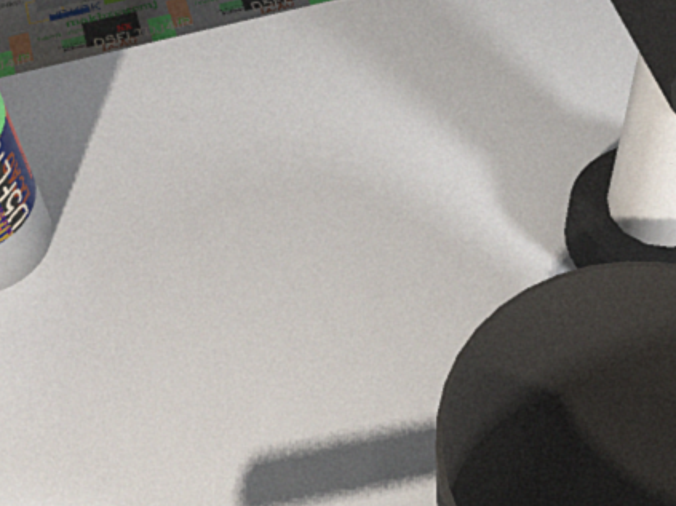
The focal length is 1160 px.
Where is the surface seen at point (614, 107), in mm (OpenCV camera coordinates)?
(187, -98, 789)

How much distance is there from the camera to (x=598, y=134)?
775 mm

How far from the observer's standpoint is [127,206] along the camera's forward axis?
0.758 m

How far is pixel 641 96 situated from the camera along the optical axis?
605 mm

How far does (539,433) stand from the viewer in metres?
0.638

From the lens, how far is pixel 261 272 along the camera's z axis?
0.720 m

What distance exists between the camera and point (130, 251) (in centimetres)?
73.6

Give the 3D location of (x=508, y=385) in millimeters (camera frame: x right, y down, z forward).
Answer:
(91, 71, 617)

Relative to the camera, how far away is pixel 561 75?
2.657 ft

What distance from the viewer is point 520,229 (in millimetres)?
730

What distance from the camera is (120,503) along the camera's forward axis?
629 millimetres

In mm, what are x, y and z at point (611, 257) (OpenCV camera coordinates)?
(158, 3, 671)
